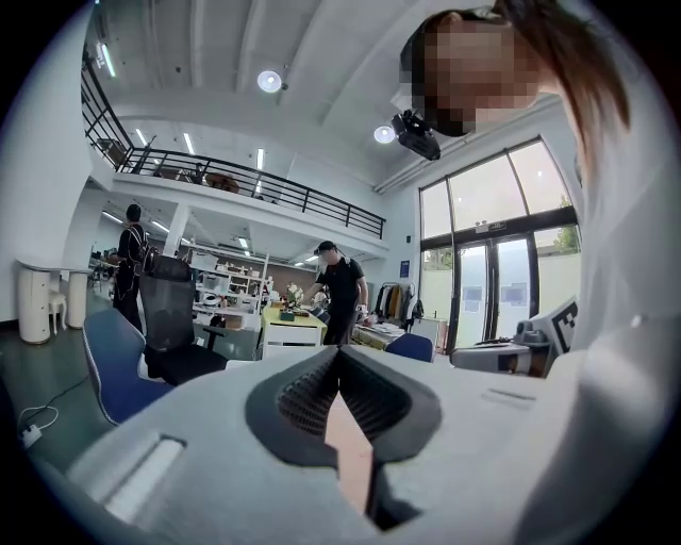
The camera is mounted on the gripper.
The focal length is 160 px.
Question: Looking at this photo, what's the depth of the spot at (474, 197), in m? Reply in plain English.
Answer: Roughly 2.89 meters.

Question: Quick one: depth of the spot at (243, 310), in m? Reply in plain English.
Answer: Around 3.05 meters.

Question: is the camera less than 1.7 meters away from the spot at (439, 292)
Answer yes or no.
Answer: no

Question: Give an estimate of the distance between the spot at (211, 207) and the spot at (474, 197). (in m) Reply in plain English.
Answer: I get 5.77 meters.

Question: am i right that the spot at (380, 299) is further from camera than the spot at (211, 207)
Answer yes or no.
Answer: yes

Question: How far away does the spot at (469, 145) sit from the point where this was shot, in m? Reply in plain English.
Answer: Maybe 2.71 meters.

Question: camera to the spot at (484, 217) distance pls
(in m) Reply in plain English.
Answer: 2.67 meters.

